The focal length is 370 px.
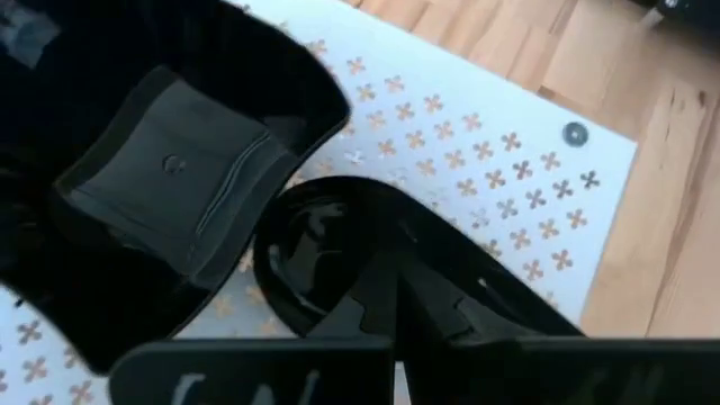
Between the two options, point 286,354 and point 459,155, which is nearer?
point 286,354

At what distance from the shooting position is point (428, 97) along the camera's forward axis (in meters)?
0.13

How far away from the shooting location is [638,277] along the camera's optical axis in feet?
0.87

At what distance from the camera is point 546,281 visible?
122 mm

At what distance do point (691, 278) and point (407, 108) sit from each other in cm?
27.8

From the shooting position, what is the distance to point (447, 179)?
0.13m

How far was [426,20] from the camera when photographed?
0.30 metres

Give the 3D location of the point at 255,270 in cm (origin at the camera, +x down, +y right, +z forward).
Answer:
(2.0, -3.4, 11.4)

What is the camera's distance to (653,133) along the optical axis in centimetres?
29.0

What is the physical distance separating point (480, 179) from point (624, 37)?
287 millimetres

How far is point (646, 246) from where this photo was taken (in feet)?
0.89

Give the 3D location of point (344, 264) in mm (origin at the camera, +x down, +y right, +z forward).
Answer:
(18, -6, 114)

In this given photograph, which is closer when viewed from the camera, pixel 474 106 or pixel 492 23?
pixel 474 106

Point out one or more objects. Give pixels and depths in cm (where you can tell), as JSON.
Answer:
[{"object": "small glossy black plate", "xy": [321, 253], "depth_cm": 11.5}, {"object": "square black plate", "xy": [180, 179]}]

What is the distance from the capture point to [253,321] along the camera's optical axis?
11.4cm

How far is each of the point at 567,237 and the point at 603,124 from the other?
218 mm

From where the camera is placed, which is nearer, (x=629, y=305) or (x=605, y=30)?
(x=629, y=305)

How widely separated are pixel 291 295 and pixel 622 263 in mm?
264
